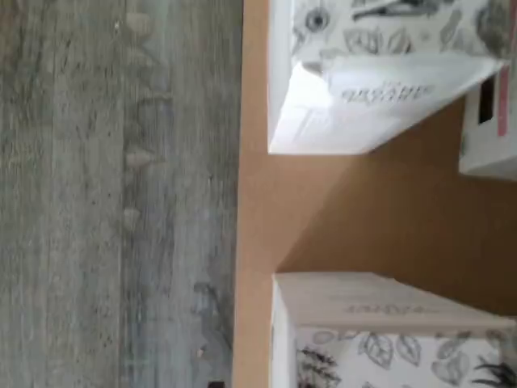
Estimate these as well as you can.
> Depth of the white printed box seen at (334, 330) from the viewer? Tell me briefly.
Approximately 0.134 m.
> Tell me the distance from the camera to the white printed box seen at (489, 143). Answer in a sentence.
It's 0.278 m away.
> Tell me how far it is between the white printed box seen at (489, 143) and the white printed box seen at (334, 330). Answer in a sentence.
The distance is about 0.193 m.
